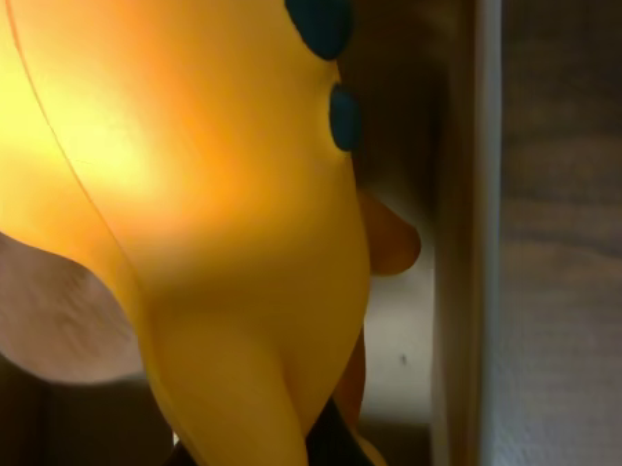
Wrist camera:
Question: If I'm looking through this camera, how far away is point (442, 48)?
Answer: Approximately 181 mm.

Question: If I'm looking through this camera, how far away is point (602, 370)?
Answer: Approximately 169 mm.

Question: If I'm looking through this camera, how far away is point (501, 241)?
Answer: Approximately 176 mm.

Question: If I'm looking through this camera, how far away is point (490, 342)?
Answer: Approximately 175 mm.

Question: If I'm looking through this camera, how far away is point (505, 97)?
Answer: Approximately 177 mm.

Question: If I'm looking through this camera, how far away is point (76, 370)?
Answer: Approximately 126 mm.

